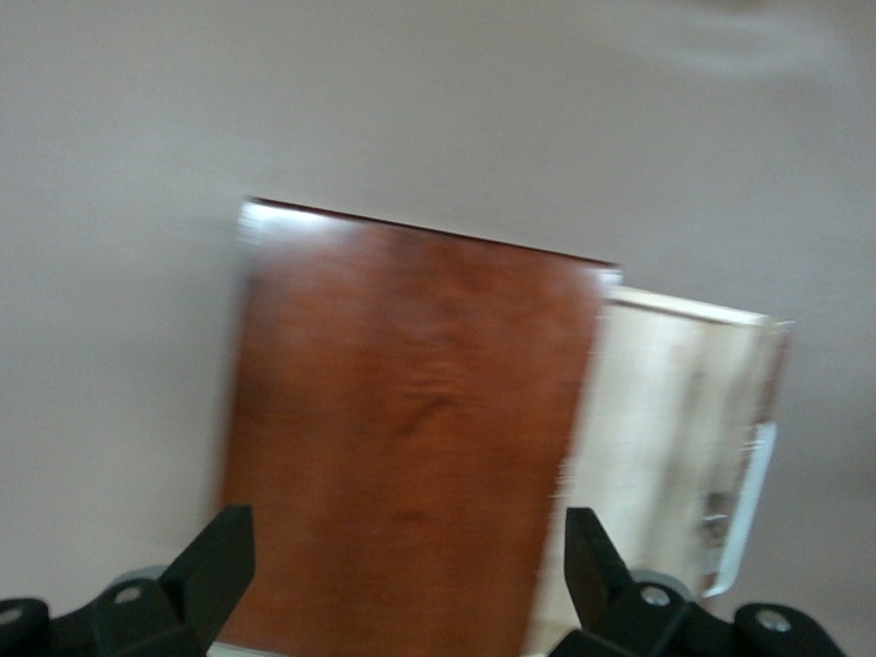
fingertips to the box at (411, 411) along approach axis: 215 mm
